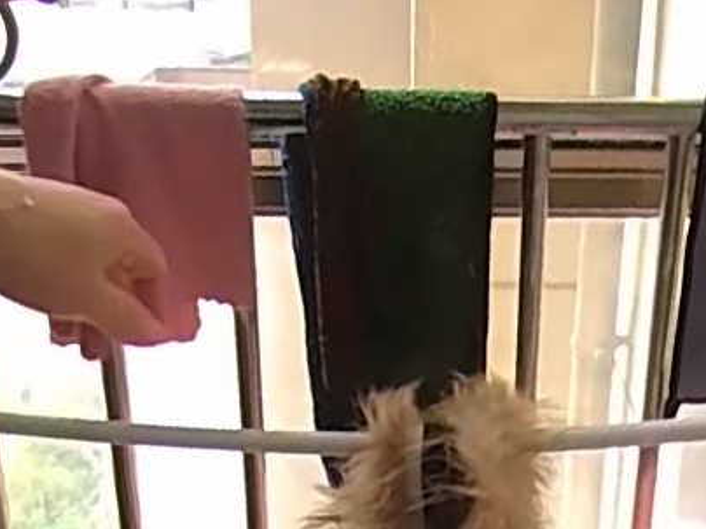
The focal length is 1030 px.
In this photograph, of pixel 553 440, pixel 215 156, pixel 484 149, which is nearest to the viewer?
pixel 553 440

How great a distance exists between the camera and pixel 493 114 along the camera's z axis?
0.812 meters

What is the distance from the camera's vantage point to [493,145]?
84.0 centimetres

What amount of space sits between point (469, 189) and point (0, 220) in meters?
0.446

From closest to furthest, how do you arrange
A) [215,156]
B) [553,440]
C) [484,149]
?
1. [553,440]
2. [484,149]
3. [215,156]

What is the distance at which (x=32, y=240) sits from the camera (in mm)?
474

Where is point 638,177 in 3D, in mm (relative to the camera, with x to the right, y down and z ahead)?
(237, -72, 827)

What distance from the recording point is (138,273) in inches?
21.24

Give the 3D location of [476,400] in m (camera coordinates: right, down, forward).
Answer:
(0.089, 0.097, 0.735)

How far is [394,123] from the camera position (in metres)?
0.796

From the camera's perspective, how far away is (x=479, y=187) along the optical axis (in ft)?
2.748

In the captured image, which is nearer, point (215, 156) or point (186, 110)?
point (186, 110)

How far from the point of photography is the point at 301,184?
0.818m

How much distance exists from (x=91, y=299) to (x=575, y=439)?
361mm

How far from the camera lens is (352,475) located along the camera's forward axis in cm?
75.3

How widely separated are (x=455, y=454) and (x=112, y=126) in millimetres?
425

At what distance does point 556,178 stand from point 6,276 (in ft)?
1.615

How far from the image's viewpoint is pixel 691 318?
2.748ft

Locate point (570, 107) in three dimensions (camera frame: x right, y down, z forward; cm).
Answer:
(17.1, -12.3, 78.7)

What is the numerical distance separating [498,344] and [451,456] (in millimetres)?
227

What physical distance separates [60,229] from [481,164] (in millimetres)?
429

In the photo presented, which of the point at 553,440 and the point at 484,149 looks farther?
the point at 484,149
